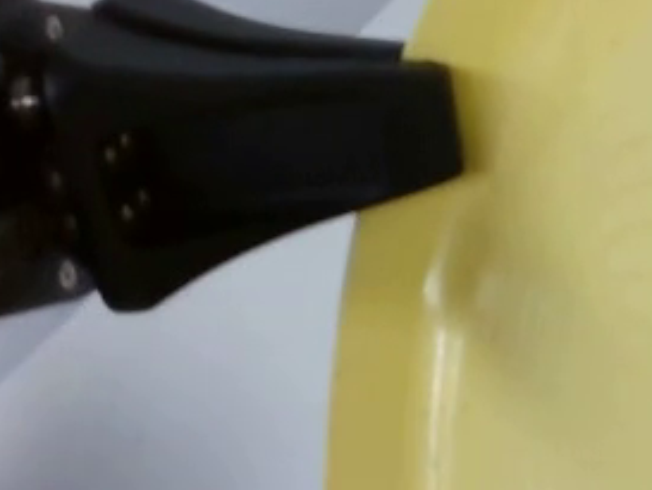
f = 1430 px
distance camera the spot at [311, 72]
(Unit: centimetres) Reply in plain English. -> Measured from the camera, the spot at [311, 72] is 27.4 cm away.
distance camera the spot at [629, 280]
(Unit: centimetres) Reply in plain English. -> Measured from the camera, the spot at [629, 280] is 23.9 cm away.
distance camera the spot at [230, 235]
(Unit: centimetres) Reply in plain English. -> Measured from the camera, the spot at [230, 235] is 28.3 cm away.
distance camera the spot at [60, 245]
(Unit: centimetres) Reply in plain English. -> Measured from the camera, the spot at [60, 245] is 28.0 cm away.
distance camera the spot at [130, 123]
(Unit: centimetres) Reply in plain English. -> Measured from the camera, the spot at [130, 123] is 26.6 cm away.
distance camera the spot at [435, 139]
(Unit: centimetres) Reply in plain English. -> Measured from the camera, the spot at [435, 139] is 28.2 cm away.
